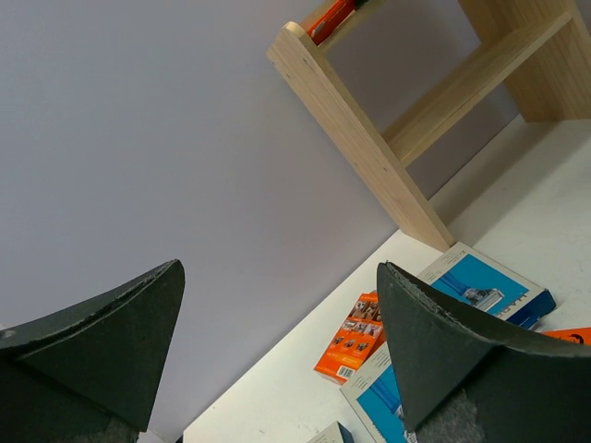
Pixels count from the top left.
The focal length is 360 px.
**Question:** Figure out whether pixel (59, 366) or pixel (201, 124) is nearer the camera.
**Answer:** Pixel (59, 366) sits closer.

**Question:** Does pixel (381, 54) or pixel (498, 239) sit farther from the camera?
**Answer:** Pixel (381, 54) is more distant.

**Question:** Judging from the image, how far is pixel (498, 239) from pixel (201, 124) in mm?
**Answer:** 569 mm

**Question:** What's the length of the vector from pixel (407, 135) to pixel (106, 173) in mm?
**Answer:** The distance is about 549 mm.

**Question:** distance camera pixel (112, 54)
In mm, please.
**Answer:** About 622 mm from the camera.

